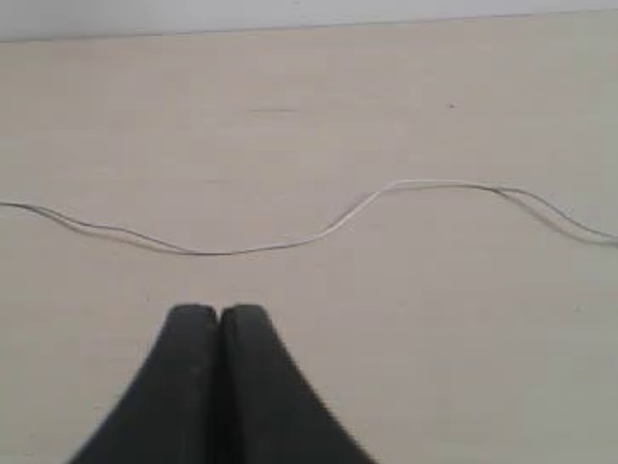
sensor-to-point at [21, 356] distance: 39 cm
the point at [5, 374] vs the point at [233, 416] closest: the point at [233, 416]
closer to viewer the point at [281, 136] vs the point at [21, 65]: the point at [281, 136]
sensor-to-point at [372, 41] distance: 65 cm
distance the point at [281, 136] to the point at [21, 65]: 25 cm
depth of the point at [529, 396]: 37 cm
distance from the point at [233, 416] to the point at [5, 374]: 32 cm
